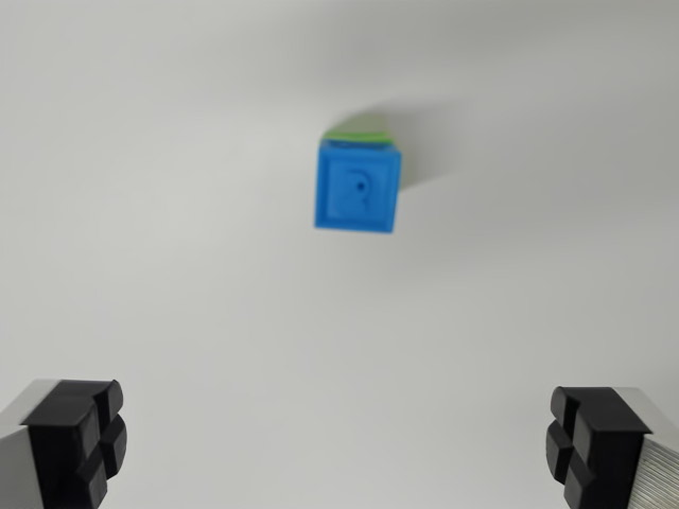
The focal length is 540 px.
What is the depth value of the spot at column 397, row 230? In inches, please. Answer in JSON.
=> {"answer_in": 18}
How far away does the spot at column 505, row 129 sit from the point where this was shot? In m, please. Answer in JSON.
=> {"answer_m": 0.44}
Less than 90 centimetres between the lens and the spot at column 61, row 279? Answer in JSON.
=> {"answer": true}
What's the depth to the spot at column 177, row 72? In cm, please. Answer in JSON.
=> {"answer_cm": 43}
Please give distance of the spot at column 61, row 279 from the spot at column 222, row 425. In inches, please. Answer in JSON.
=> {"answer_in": 8}
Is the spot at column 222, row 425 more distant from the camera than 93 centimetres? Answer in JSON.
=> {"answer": false}
